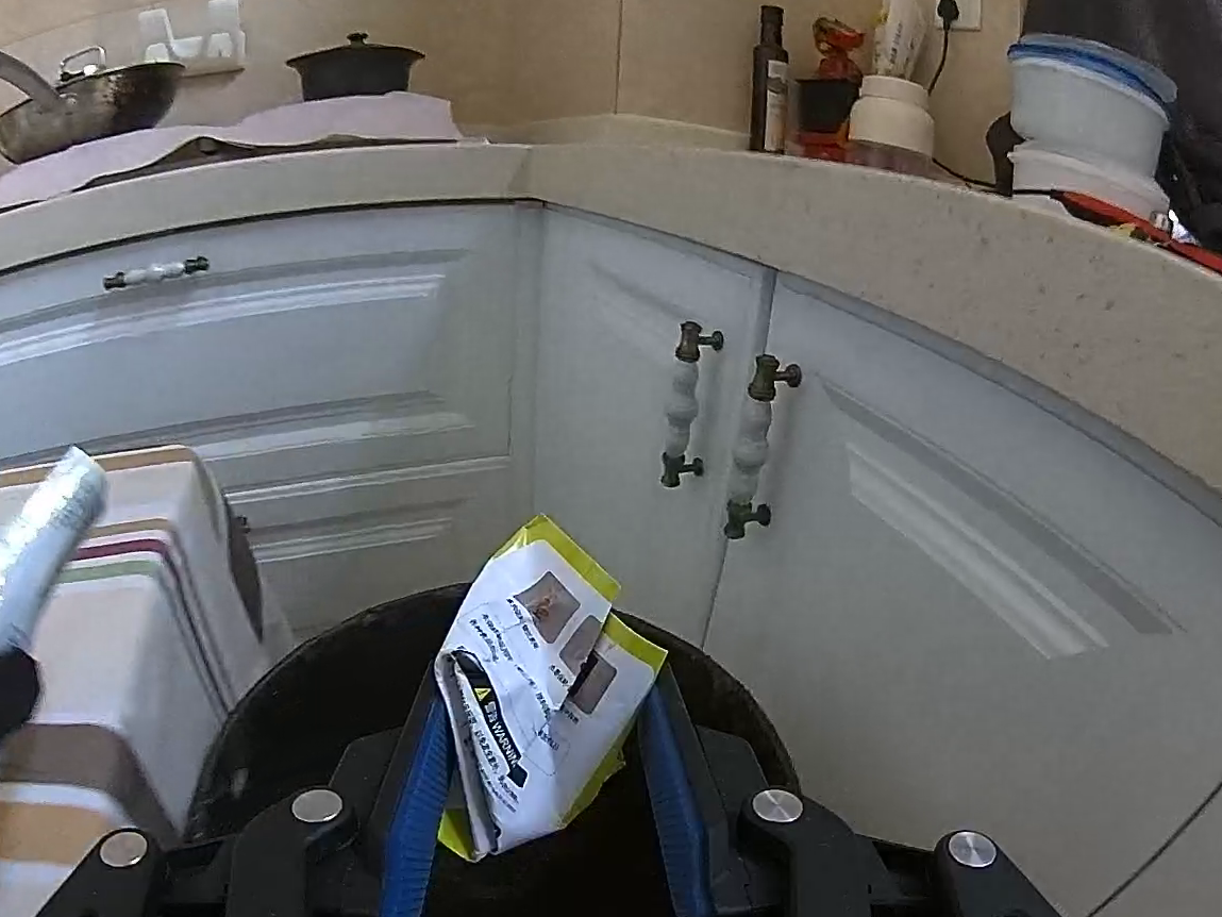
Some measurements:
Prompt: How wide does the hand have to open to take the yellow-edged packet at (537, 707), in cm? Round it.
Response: 4 centimeters

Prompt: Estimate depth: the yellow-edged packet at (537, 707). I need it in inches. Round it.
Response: 4 inches

